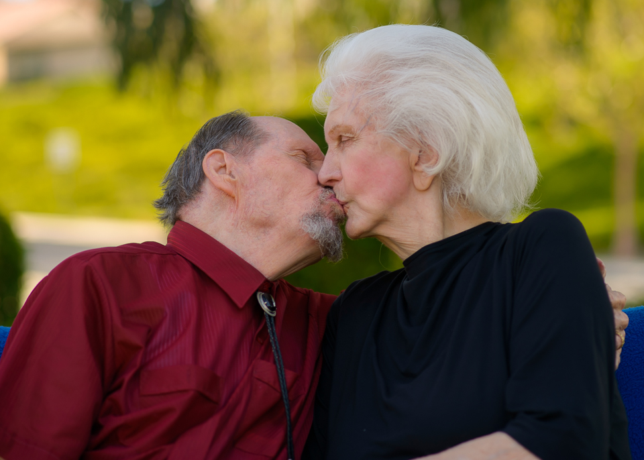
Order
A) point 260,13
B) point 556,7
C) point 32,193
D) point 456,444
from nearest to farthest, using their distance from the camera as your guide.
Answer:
point 456,444 → point 556,7 → point 260,13 → point 32,193

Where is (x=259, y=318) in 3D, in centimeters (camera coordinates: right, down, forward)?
(-19, 27, 196)

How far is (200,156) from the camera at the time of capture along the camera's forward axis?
2.17 meters

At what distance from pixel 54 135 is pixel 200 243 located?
21429 mm

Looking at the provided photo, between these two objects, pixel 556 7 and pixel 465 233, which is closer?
pixel 465 233

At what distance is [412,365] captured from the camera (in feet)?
5.79

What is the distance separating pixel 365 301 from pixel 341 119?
2.08ft

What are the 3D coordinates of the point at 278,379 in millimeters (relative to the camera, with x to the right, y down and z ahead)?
(-130, 441, 1866)

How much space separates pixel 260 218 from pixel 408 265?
0.50 metres

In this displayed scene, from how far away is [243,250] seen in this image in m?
2.05

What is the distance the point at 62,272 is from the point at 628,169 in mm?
13109

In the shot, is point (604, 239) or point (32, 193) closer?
point (604, 239)

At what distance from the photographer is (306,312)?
2258 millimetres

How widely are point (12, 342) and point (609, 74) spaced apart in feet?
32.7

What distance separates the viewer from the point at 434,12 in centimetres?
473

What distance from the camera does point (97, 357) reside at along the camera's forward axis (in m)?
1.67

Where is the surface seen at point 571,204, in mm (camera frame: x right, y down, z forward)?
(6346, -641, 16094)

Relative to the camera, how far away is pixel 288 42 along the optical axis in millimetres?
12914

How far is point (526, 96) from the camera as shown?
1072 cm

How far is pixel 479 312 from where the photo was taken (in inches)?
65.2

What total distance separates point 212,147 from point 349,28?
4.47 meters

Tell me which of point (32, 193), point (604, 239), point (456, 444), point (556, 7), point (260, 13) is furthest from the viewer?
point (32, 193)

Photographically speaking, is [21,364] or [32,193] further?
[32,193]
